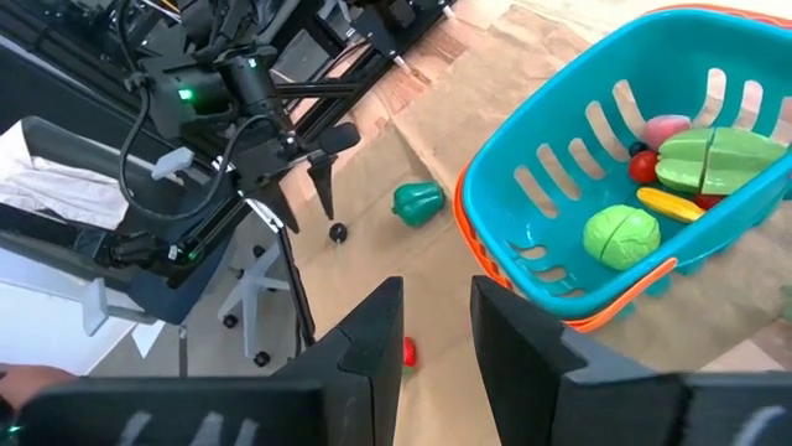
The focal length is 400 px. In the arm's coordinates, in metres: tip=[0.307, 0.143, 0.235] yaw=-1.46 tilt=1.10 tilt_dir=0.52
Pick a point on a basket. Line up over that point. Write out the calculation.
Basket: at (683, 41)
Going straight down, the gripper lands at: (641, 414)
Error right in the image ≈ 0.114 m
Error up in the image ≈ 0.235 m
Image right, in the arm's axes = (cos(yaw), sin(yaw)) = (cos(-1.46), sin(-1.46)) = (0.111, -0.994)
Image up, in the arm's axes = (-sin(yaw), cos(yaw)) = (0.994, 0.111)
Move = error right · image right + error up · image up = 0.114 · (0.111, -0.994) + 0.235 · (0.994, 0.111) = (0.246, -0.087) m
Target = tip + move = (0.307, 0.143) + (0.246, -0.087) = (0.553, 0.056) m
Length of the move = √(0.246² + (-0.087)²) = 0.261 m
Lined up before moving (within 0.02 m)? 0.261 ≥ 0.02, so no
